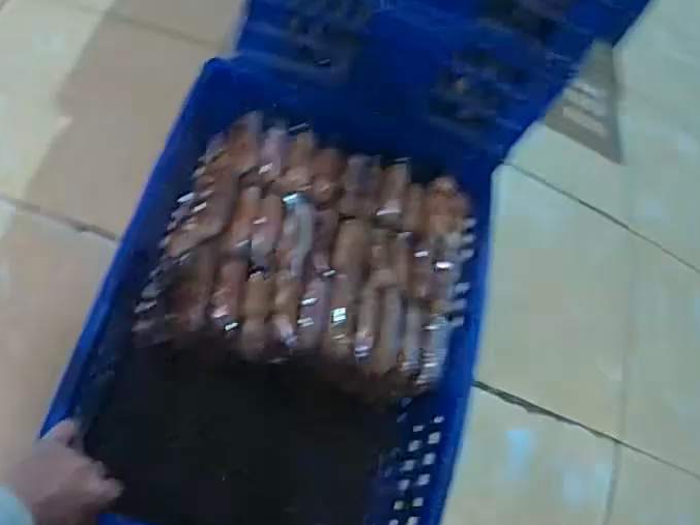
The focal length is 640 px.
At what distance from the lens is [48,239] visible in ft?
2.578

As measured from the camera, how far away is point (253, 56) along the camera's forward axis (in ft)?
2.457

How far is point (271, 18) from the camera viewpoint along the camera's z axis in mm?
707

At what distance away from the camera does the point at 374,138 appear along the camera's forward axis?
0.823 metres

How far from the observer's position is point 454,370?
0.701 m

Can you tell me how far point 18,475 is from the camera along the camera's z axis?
0.448 m

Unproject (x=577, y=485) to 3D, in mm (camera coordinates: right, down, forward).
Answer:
(361, 311, 872)

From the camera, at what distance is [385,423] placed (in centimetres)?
78.8

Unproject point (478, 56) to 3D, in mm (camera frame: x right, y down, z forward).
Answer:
(171, -248, 750)

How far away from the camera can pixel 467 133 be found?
0.826 m

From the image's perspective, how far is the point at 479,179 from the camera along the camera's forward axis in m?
0.850
